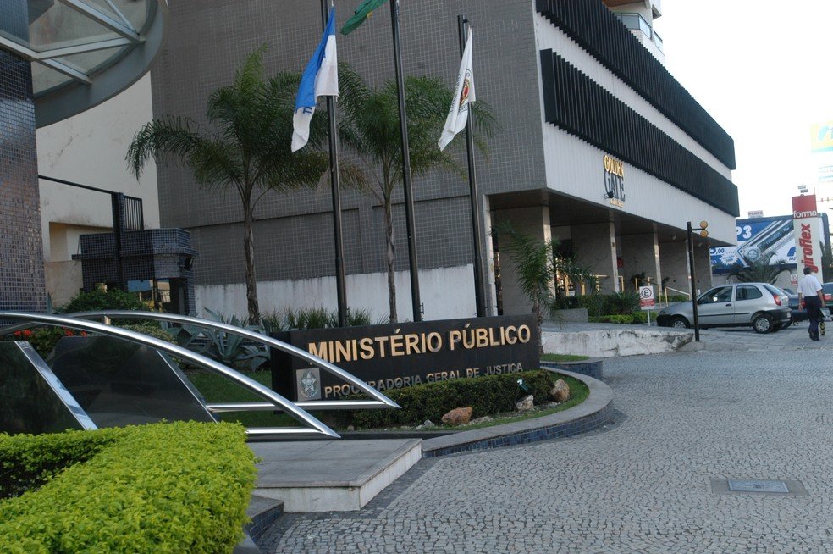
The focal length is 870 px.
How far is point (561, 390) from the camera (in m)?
11.586
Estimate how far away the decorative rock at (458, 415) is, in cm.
1018.8
